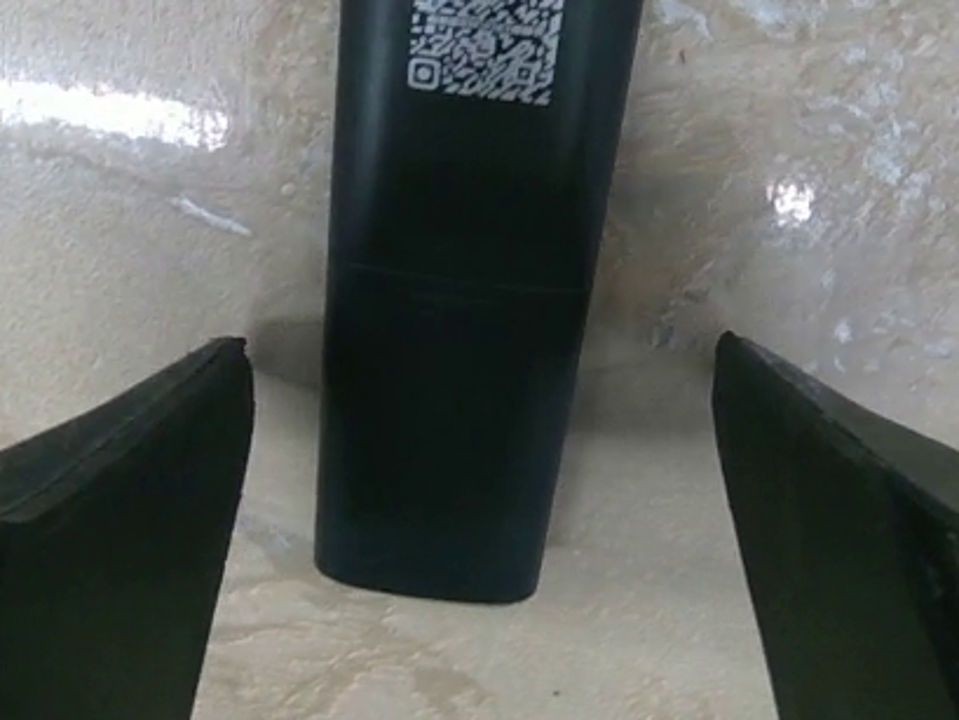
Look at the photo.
1. How far ahead, along the approach direction, is the QR label at [491, 22] from the gripper fingers in mm? A rough figure will do. Use a full sentence.
Only counting the approach direction, the QR label at [491, 22] is forward of the fingertip plane by 13 mm.
